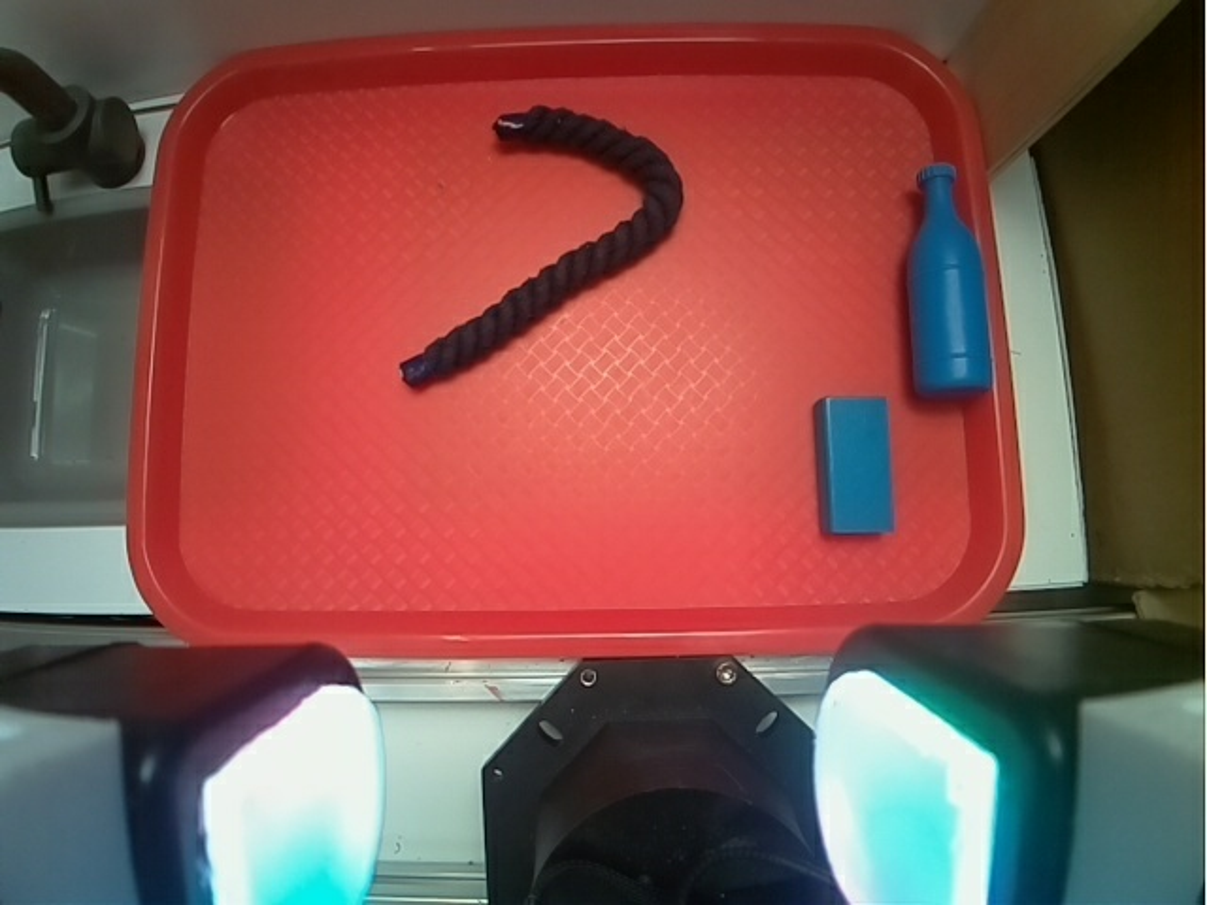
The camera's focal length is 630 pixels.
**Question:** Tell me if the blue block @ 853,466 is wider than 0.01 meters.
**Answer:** yes

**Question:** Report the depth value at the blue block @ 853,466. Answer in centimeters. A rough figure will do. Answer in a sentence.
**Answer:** The blue block @ 853,466 appears at a camera distance of 29 centimeters.

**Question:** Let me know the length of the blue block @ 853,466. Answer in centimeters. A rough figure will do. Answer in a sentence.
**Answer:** Measured along its longest side, the blue block @ 853,466 is about 6 centimeters.

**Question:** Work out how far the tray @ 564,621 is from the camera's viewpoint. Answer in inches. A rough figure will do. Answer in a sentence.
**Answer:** The z-distance from the camera to the tray @ 564,621 is 11 inches.

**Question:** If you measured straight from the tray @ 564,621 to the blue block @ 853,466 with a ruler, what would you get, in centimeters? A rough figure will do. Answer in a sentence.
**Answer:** A straight line from the tray @ 564,621 to the blue block @ 853,466 would be 15 centimeters long.

